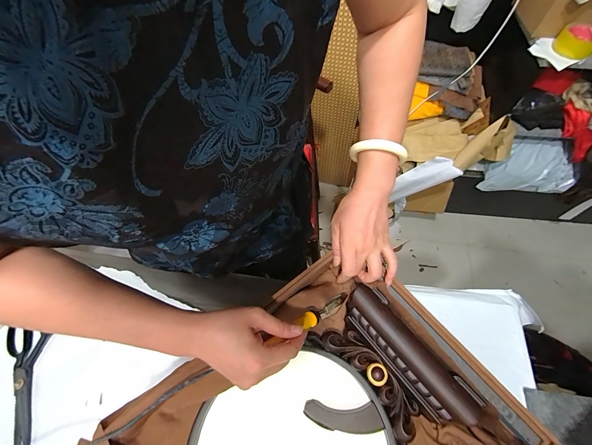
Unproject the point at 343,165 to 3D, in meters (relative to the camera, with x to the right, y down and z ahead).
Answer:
(0.257, -0.307, 1.430)

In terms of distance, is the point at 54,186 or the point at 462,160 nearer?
the point at 54,186

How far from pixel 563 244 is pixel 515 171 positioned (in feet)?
2.467

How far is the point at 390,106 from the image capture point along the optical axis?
13.77 inches

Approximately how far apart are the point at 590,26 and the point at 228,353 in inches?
46.17

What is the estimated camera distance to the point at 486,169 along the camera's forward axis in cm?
112.0

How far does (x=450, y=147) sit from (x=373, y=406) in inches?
38.01

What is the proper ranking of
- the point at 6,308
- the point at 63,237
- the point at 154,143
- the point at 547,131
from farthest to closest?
1. the point at 547,131
2. the point at 6,308
3. the point at 63,237
4. the point at 154,143

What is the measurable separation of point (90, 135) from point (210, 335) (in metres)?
0.234

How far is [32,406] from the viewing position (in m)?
0.478

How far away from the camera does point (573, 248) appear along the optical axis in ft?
4.723

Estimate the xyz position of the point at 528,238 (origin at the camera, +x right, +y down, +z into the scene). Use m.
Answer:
(1.272, 0.086, 1.453)

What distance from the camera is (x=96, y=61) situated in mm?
121

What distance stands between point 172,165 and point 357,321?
347mm

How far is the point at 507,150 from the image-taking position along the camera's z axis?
967 millimetres

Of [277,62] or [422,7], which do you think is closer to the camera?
[277,62]

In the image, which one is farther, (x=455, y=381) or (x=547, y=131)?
(x=547, y=131)

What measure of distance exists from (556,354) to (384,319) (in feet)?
3.063

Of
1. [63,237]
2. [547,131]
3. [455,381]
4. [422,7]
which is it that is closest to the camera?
[63,237]

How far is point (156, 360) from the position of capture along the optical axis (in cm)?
49.6

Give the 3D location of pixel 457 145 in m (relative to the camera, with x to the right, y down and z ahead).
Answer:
(0.604, -0.287, 0.993)

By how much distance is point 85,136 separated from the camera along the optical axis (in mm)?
138

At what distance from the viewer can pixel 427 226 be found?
148.0 centimetres
